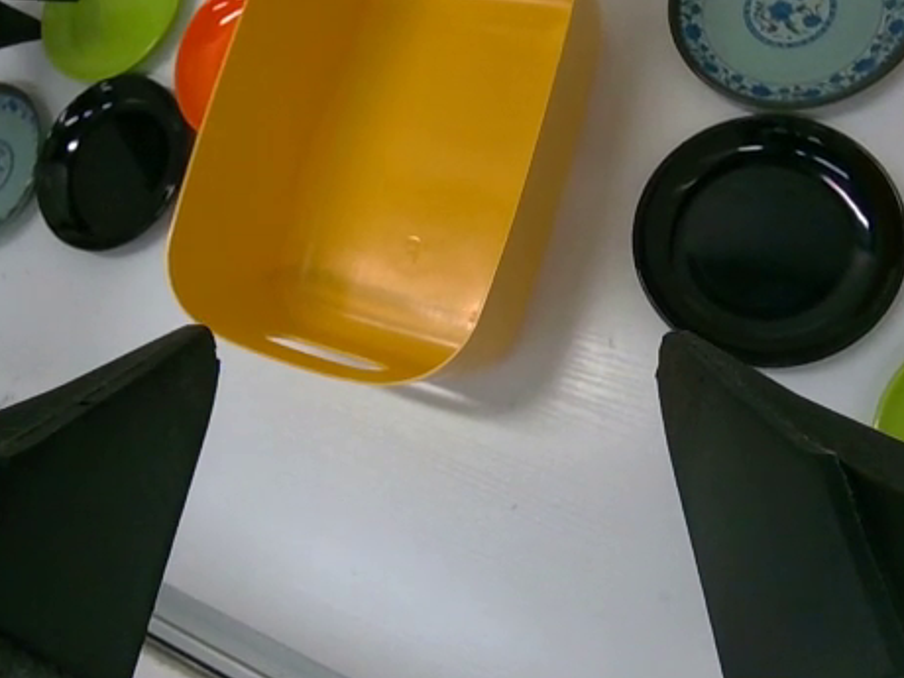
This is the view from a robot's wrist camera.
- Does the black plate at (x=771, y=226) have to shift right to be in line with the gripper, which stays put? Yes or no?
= No
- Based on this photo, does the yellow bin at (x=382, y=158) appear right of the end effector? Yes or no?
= No
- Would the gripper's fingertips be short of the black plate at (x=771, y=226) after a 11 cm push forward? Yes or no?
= Yes
